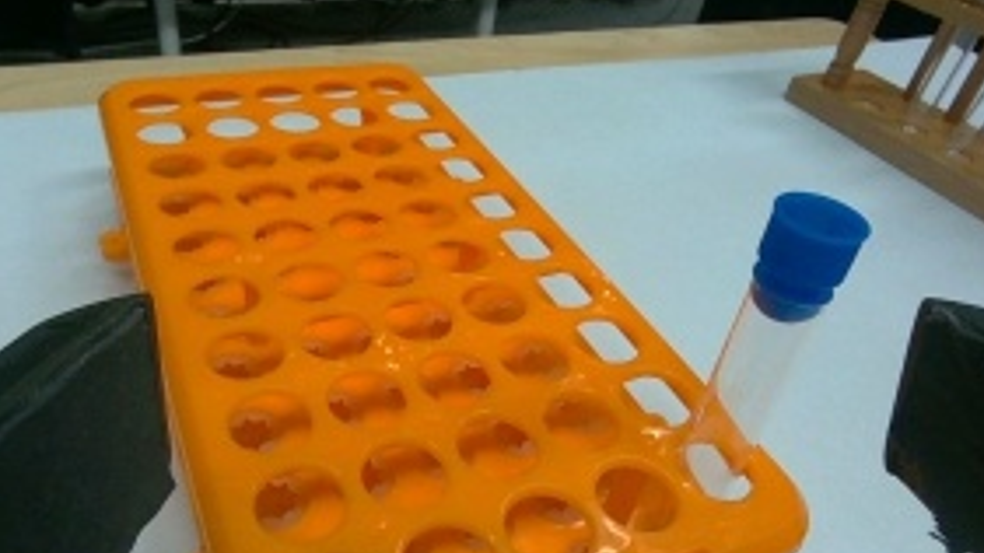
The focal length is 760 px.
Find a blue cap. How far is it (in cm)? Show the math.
Position in the image: (817, 232)
Edges: (772, 317), (830, 201)
Size in the image = √((830 - 772)² + (317 - 201)²) = 130 px
Physical size ≈ 2.3 cm
Distance = focal length · physical size / size in the image = 760 · 2.3 / 130 = 13.4 cm
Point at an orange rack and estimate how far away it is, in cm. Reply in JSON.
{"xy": [467, 533], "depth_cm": 15.2}
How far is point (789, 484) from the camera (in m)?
0.17
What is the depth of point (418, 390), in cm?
17.9
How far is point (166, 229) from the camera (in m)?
0.21
